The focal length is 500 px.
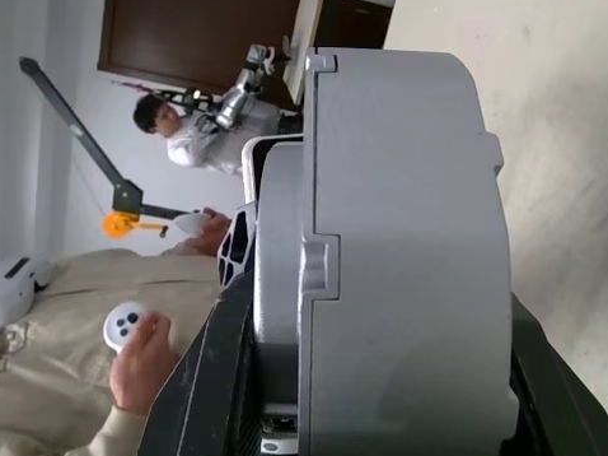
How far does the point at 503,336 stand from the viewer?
6.3 centimetres

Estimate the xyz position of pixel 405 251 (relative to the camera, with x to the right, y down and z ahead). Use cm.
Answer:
(1.3, 0.3, 6.3)

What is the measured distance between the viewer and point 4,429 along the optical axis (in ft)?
1.700

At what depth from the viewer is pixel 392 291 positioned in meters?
0.062

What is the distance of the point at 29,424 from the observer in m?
0.532

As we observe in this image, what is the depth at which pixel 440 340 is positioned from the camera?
0.203 ft

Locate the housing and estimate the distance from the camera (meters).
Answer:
(403, 285), 0.062 meters

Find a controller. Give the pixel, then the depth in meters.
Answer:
[121,324], 0.540 meters

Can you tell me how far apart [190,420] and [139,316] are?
0.510 m

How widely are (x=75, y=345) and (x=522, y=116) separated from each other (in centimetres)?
54.4

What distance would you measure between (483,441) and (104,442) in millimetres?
481

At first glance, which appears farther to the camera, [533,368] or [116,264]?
[116,264]

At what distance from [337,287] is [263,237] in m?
0.017

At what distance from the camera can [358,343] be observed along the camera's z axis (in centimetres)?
6.2

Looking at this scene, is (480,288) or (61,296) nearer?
(480,288)

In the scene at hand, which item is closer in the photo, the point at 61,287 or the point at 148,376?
the point at 148,376

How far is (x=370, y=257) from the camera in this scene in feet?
0.205

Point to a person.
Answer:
[193, 134]

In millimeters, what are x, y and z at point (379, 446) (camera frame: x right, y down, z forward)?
(9, 27, 64)

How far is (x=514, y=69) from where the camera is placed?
1.057ft
